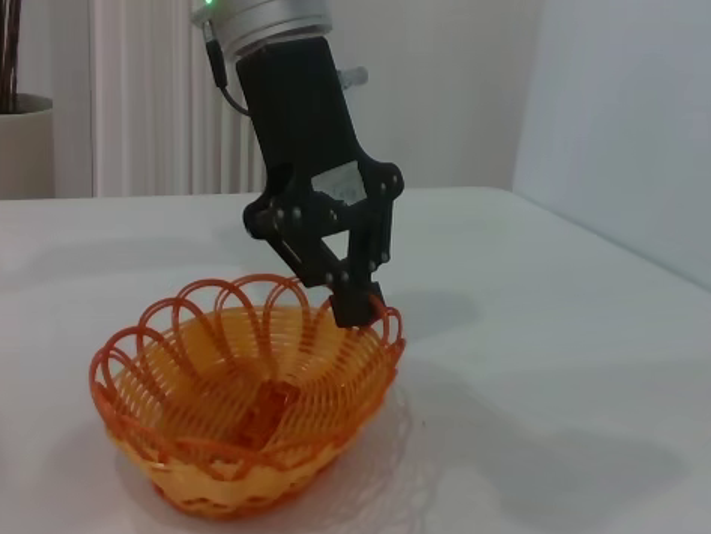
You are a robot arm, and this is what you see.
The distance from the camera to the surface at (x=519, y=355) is 20.1 inches.
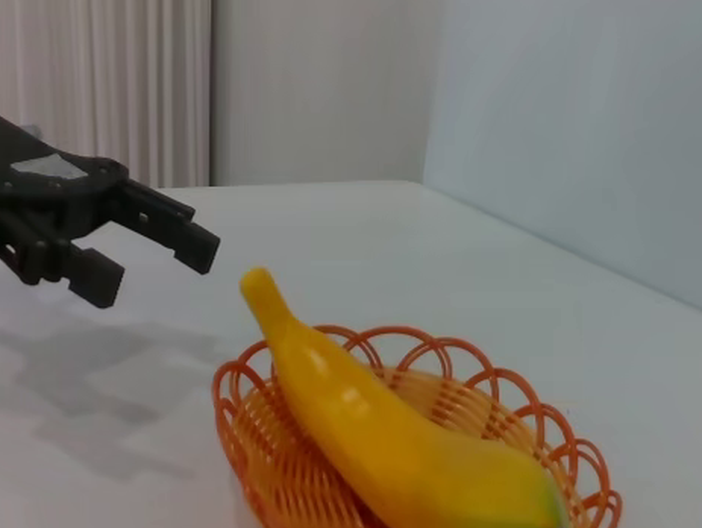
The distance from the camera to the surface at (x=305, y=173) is 64.2 inches.
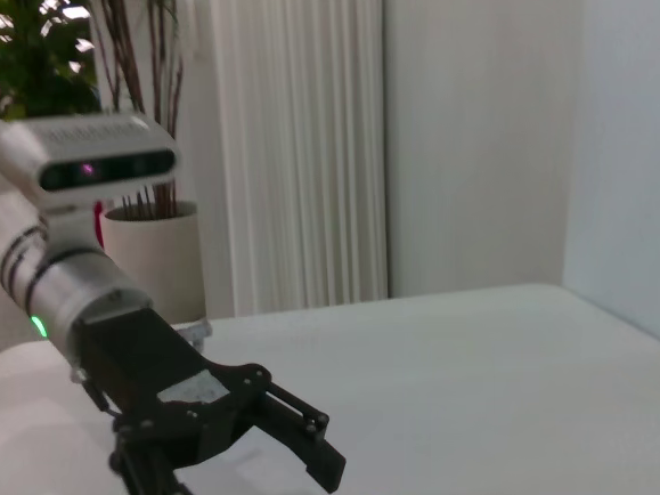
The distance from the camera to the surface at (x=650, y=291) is 24.6 inches.
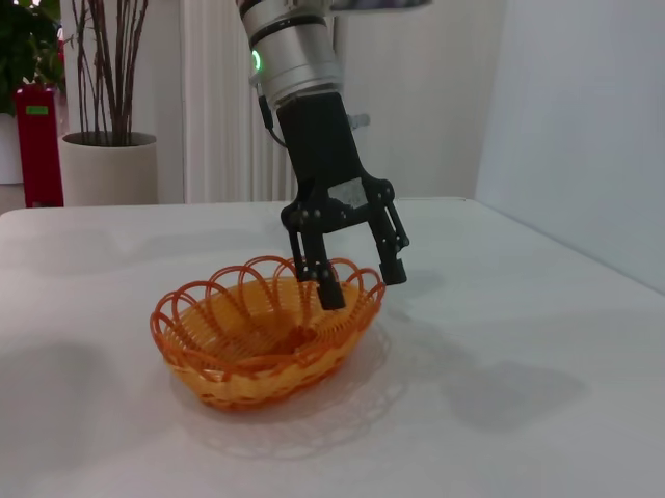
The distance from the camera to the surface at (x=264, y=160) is 81.1 inches.
